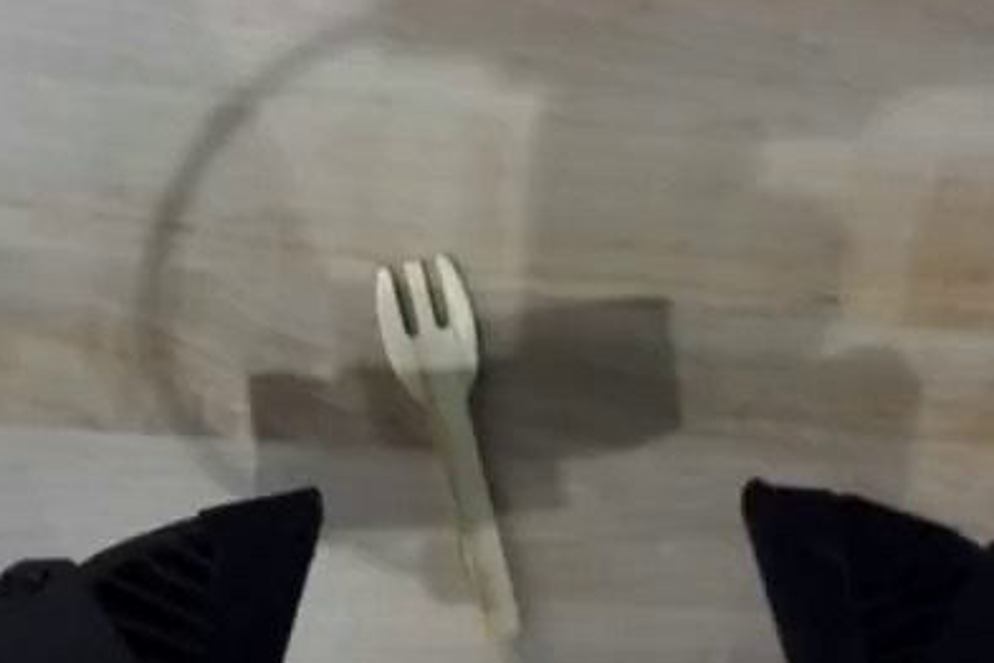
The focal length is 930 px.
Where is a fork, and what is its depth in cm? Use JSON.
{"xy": [454, 426], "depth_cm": 26.0}
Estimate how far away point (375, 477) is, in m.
0.27
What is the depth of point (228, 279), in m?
0.25
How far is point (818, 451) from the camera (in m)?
0.28
